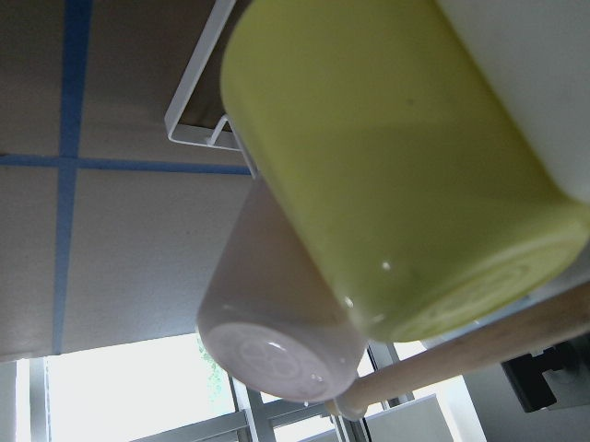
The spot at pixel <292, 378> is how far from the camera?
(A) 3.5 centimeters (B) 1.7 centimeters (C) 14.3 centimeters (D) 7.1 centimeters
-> (C) 14.3 centimeters
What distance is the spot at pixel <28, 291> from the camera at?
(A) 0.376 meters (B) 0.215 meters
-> (A) 0.376 meters
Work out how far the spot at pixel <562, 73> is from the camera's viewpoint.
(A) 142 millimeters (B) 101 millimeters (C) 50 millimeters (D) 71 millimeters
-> (D) 71 millimeters
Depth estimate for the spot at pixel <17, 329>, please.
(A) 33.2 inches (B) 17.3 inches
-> (B) 17.3 inches
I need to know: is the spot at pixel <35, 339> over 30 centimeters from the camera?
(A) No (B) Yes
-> (B) Yes
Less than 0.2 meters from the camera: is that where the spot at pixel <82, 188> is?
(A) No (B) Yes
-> (A) No
